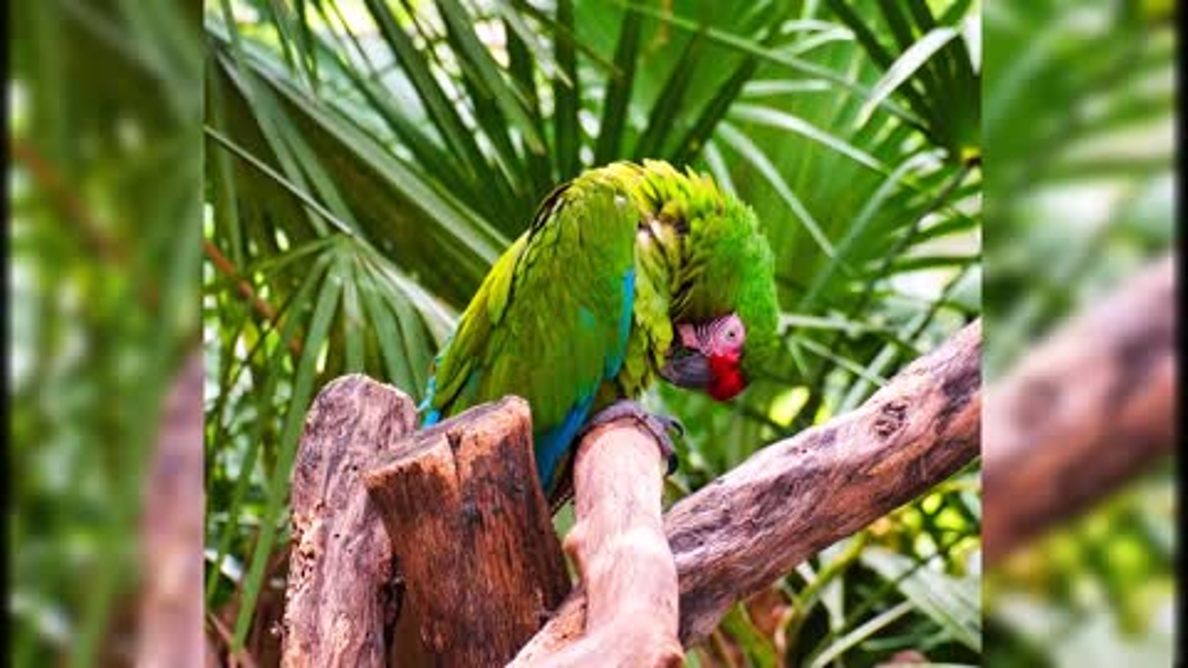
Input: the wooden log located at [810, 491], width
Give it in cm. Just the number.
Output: 10
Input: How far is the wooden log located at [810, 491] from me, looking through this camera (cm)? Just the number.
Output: 189
